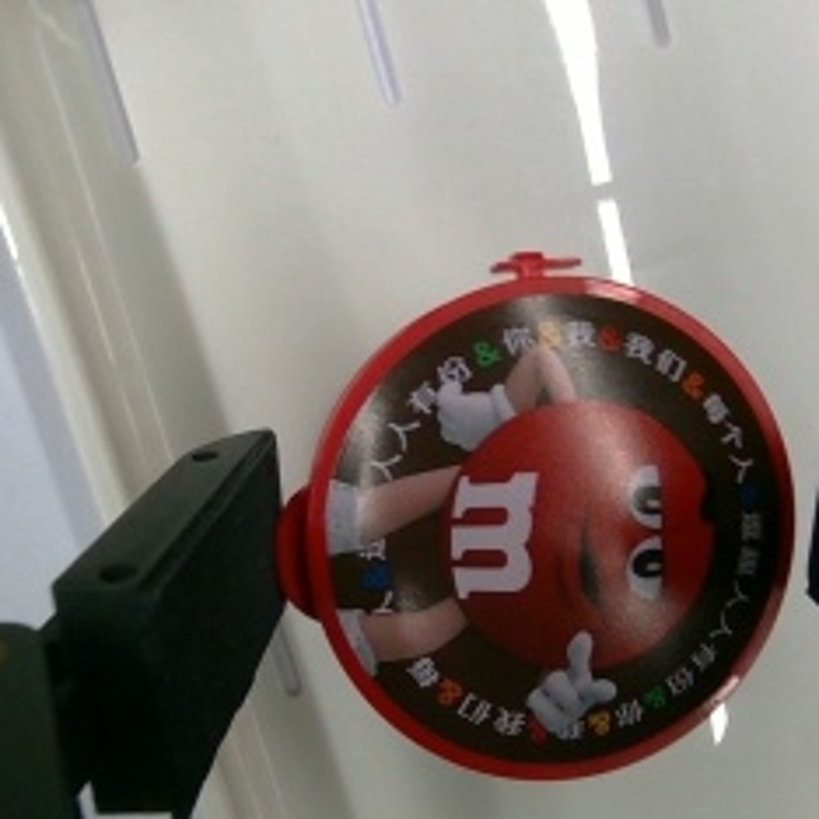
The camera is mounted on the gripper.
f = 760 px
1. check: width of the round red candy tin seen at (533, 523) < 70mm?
Yes
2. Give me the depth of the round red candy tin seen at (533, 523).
79mm
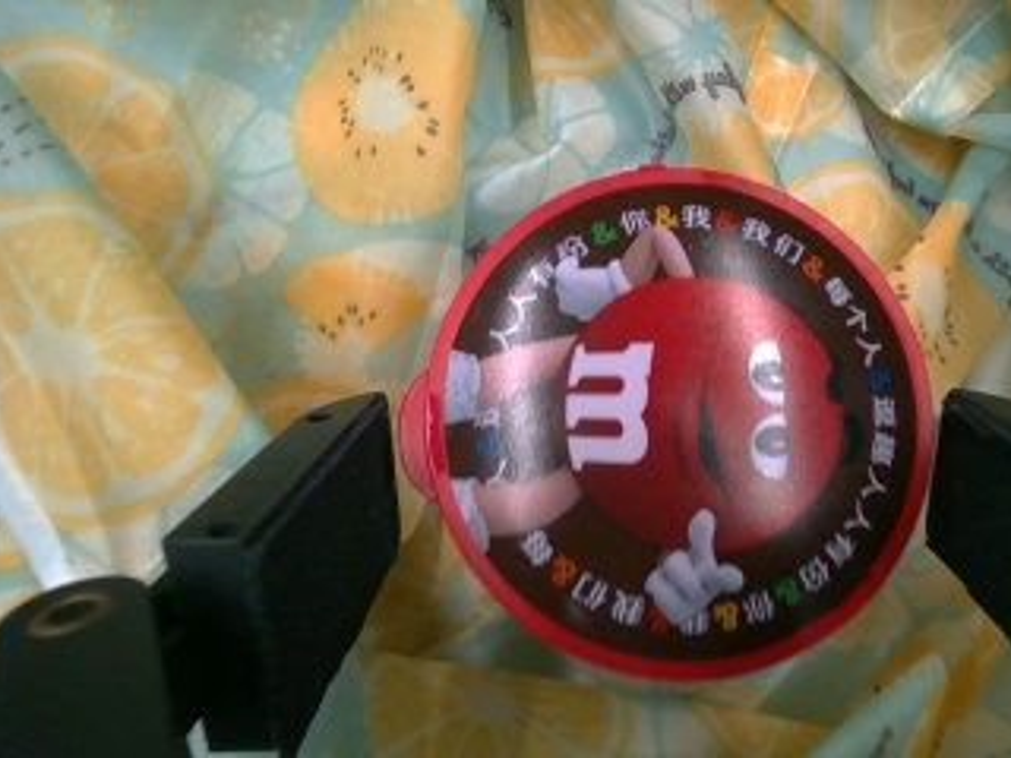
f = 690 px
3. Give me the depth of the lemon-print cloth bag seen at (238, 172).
141mm
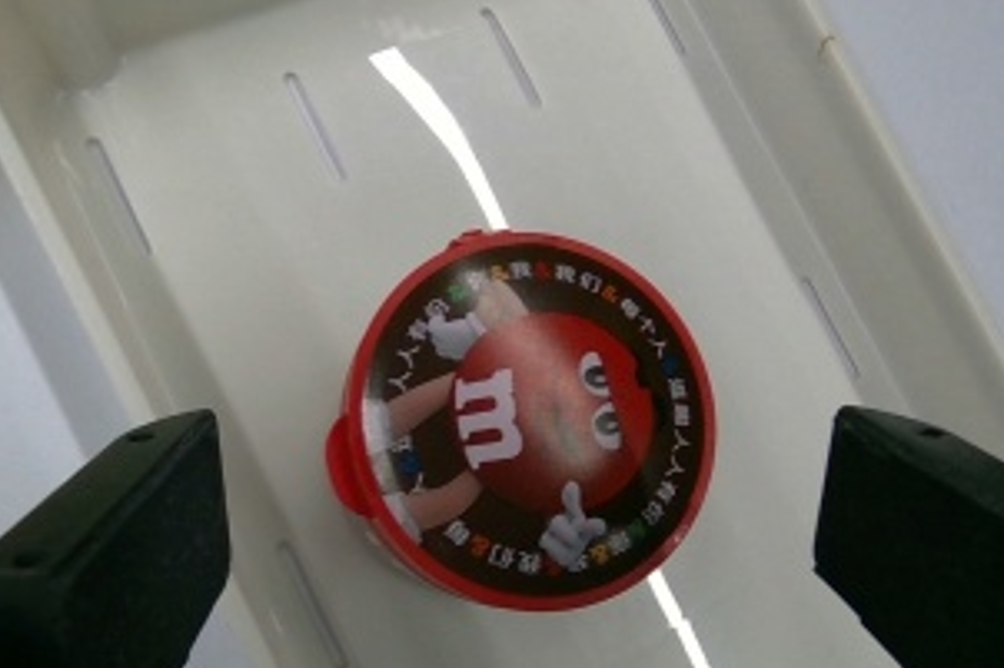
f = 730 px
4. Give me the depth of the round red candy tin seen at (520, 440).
115mm
